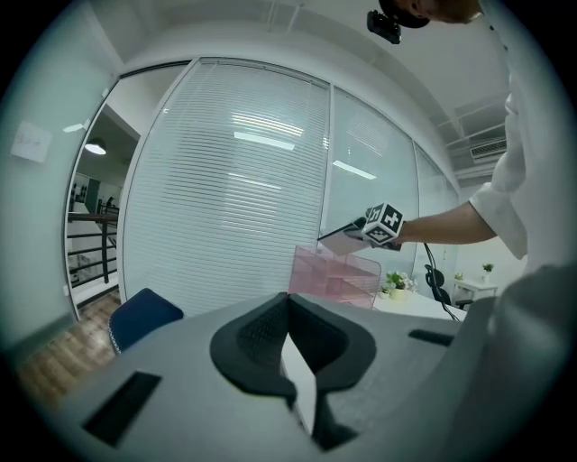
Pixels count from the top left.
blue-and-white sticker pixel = not found
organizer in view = yes
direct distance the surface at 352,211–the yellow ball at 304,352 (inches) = not in this picture
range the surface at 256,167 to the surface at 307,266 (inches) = 21.8
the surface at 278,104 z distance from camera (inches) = 27.7
